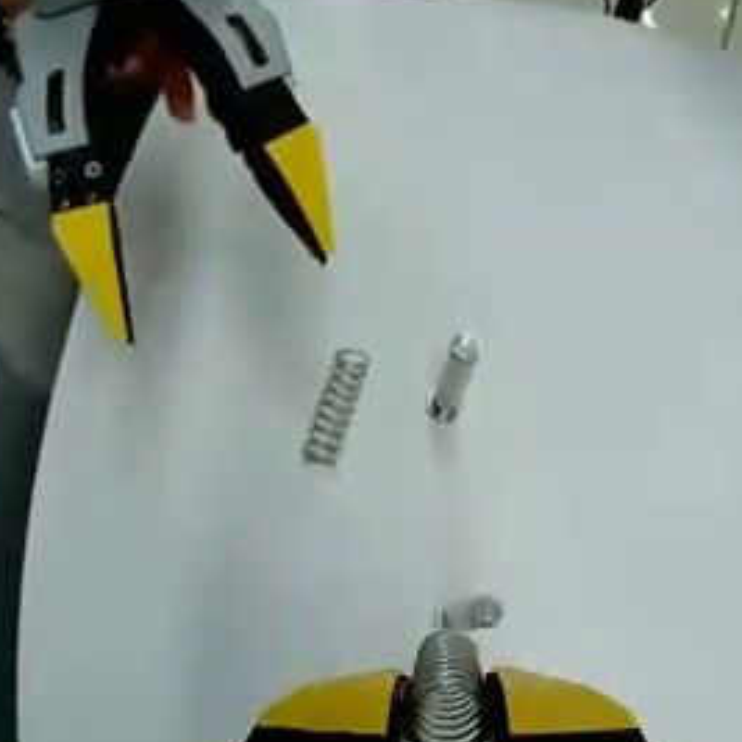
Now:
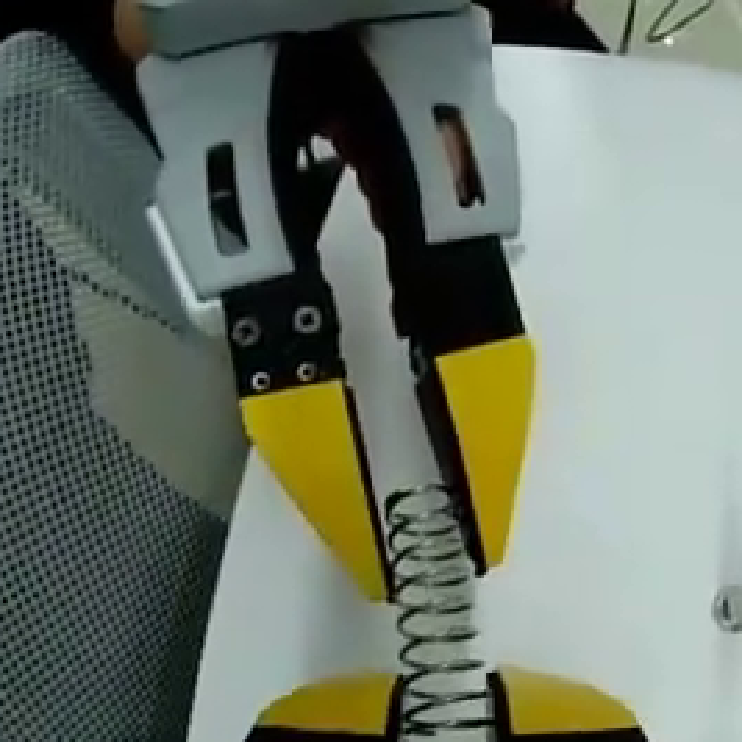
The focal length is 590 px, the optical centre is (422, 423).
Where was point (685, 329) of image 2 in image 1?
[414, 193]
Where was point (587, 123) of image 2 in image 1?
[358, 43]
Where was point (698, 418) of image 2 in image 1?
[419, 255]
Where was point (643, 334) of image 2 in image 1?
[378, 198]
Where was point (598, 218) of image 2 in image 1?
[353, 116]
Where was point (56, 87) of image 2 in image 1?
out of view
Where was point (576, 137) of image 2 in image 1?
[346, 55]
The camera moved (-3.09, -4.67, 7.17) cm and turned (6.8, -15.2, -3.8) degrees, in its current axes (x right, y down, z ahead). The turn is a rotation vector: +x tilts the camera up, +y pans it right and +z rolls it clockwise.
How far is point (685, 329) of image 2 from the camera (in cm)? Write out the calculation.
Match in image 1: (414, 193)
Lens distortion: too large to triangulate
Depth by eye ≈ 24.3 cm
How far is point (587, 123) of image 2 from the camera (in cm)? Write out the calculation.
Match in image 1: (358, 43)
Lens distortion: too large to triangulate
Depth by eye ≈ 32.2 cm
